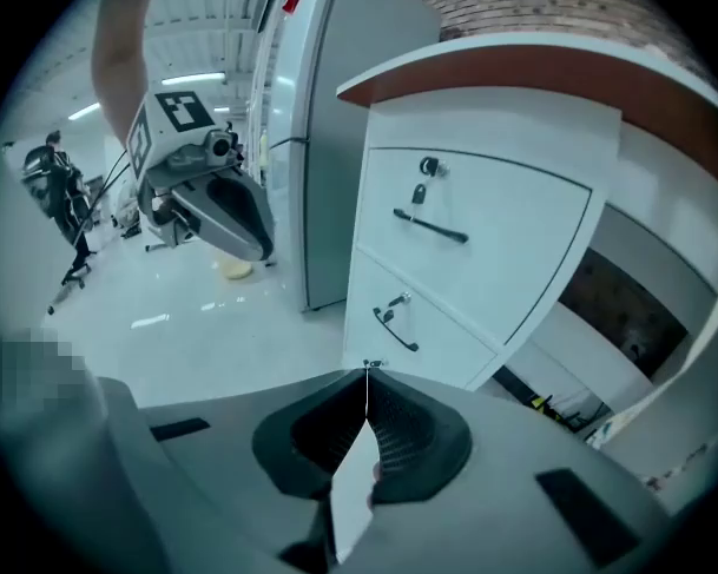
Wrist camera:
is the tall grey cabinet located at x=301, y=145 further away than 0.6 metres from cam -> no
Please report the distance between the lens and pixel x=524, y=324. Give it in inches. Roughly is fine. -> around 5 inches
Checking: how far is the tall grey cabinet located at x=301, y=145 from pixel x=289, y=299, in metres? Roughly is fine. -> around 0.65 metres
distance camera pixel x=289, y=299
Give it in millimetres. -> around 838 millimetres
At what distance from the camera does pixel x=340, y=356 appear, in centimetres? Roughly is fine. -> around 66 centimetres
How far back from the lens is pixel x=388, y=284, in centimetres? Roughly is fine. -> around 29 centimetres
